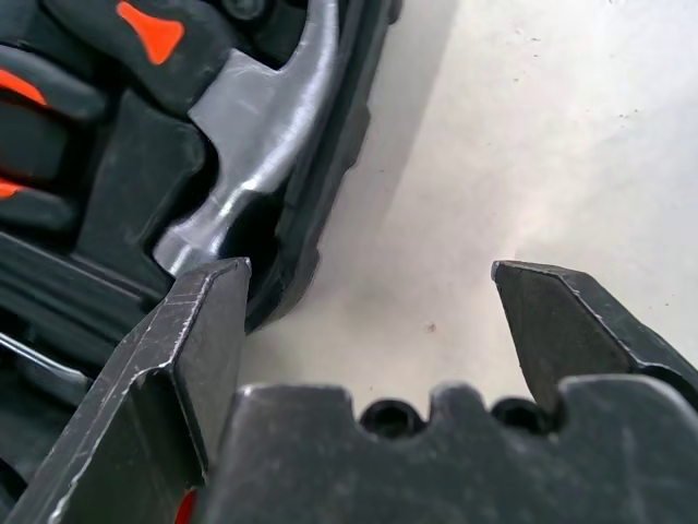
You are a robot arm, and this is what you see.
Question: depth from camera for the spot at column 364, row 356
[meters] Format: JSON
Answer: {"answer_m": 0.133}

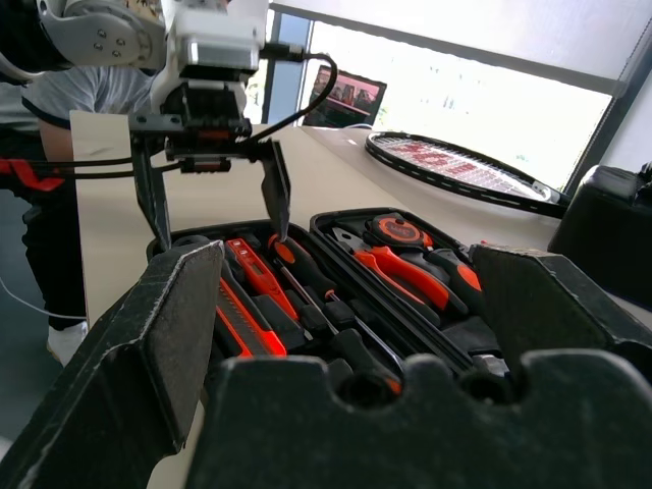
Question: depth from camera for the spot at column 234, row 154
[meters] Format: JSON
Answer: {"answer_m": 0.281}

